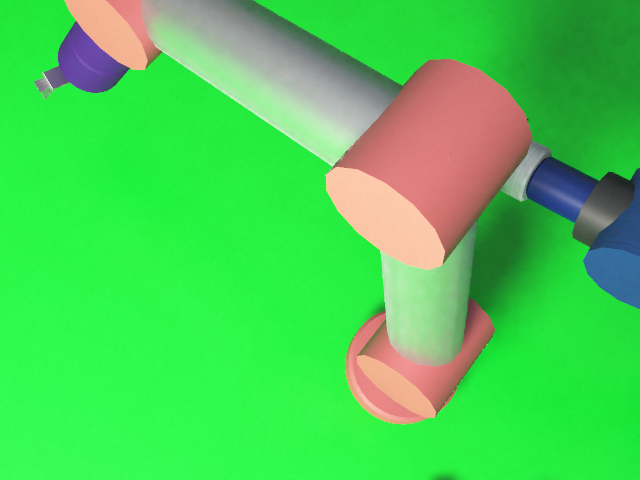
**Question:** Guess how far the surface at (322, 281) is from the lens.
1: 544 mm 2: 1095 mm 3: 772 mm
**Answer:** 2

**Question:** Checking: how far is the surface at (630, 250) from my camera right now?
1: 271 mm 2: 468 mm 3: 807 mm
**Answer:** 3

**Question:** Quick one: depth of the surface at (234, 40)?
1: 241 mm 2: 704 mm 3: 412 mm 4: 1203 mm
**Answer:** 2

